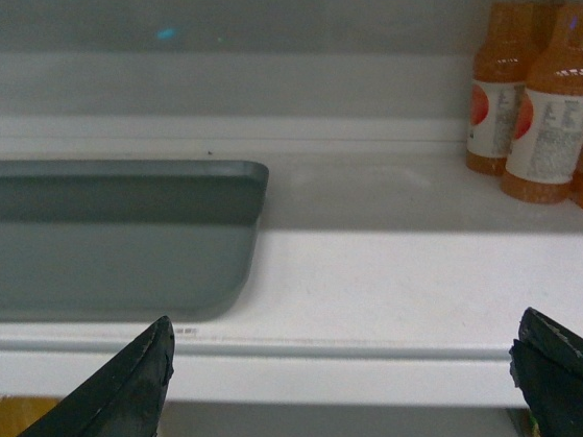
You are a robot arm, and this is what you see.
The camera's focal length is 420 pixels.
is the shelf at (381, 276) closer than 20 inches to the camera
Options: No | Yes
Yes

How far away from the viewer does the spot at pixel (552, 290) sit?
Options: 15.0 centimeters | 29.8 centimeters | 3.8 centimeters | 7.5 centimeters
29.8 centimeters

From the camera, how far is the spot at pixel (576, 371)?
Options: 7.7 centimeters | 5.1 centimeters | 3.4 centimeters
7.7 centimeters

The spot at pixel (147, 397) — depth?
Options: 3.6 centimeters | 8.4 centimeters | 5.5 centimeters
8.4 centimeters

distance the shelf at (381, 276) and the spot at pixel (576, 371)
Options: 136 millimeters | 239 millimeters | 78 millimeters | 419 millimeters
239 millimeters

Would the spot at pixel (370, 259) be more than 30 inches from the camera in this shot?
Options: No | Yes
No

